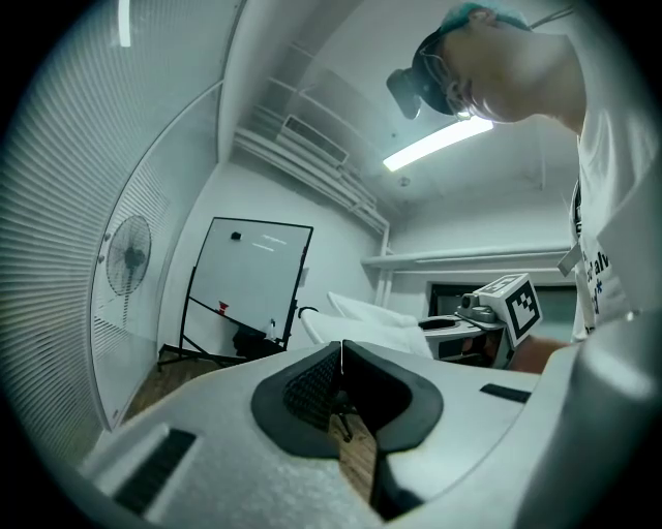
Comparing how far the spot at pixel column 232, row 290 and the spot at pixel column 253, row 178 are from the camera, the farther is the spot at pixel column 253, row 178.
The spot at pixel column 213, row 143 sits 102.6 centimetres from the camera.
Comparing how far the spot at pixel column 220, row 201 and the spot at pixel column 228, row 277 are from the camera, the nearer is the spot at pixel column 228, row 277.
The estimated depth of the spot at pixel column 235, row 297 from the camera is 114.7 centimetres.
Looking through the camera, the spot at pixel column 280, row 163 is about 176.1 centimetres away.
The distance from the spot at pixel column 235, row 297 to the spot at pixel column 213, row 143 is 146.7 centimetres.
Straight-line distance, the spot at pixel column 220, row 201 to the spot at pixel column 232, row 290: 124.6 centimetres.
